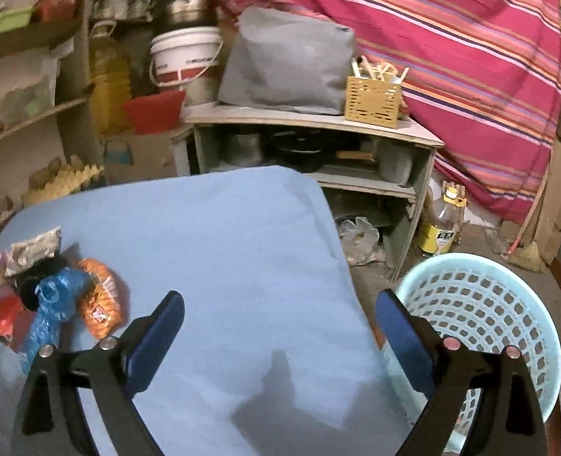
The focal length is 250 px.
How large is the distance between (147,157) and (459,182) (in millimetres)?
1329

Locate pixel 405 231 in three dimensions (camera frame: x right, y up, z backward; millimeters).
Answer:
(440, -14, -805)

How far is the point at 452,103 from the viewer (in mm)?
767

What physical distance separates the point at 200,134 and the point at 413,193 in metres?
0.71

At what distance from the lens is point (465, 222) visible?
1180mm

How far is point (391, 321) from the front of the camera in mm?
95

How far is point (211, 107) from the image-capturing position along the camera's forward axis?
0.86m

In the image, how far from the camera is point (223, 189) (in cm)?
42.3

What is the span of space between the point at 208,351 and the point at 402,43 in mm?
1096

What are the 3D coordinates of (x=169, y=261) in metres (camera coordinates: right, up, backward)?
(-0.136, -0.042, -0.284)

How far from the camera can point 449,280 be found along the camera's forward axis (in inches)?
10.66

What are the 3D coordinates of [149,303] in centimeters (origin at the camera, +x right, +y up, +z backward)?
(-13.8, -8.1, -23.1)

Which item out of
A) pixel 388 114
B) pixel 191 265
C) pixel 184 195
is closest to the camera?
pixel 191 265

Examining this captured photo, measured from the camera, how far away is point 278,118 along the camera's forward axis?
0.65 meters

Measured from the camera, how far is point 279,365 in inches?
7.27

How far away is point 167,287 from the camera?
250 mm

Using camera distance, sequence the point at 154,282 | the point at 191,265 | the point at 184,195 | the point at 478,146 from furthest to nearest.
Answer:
the point at 478,146
the point at 184,195
the point at 191,265
the point at 154,282

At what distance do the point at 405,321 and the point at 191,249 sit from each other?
27.2 cm

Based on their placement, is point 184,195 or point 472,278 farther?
point 184,195

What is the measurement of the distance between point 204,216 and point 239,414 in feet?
0.90

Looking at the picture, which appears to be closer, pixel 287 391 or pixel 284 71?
pixel 287 391

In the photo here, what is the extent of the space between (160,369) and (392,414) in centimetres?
19.3

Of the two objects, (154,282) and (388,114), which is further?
(388,114)
